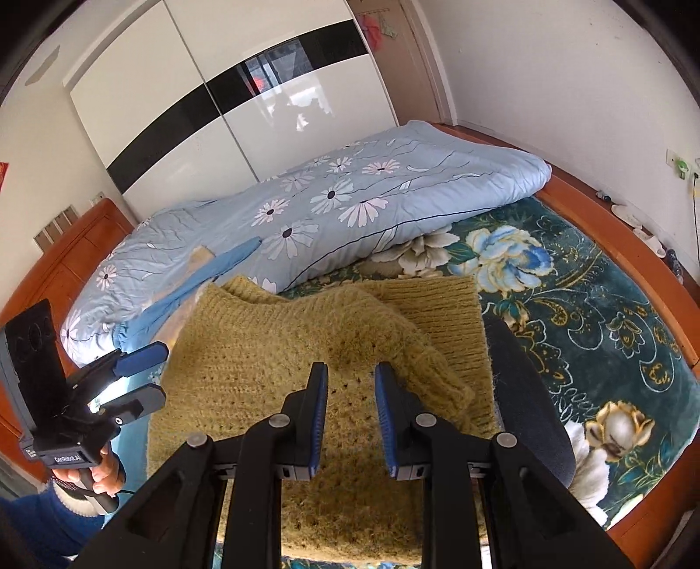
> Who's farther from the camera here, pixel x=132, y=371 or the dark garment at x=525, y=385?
The dark garment at x=525, y=385
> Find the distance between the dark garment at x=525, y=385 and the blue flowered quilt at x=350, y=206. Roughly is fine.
55 centimeters
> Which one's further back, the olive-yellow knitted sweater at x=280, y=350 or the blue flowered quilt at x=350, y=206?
The blue flowered quilt
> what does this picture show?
it shows a bedroom where hand-held grippers are being used around a yellowish knit garment on a bed with floral bedding.
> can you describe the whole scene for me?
a mustard-colored knit garment is laid out on a bed with a dark green floral cover, with the black jaws of a gripper in front of it and another hand-held gripper at the left. a light blue quilt with daisy-like flowers is bunched up toward the back of the bed. behind it there's a white wardrobe with a black stripe, next to a plain white wall.
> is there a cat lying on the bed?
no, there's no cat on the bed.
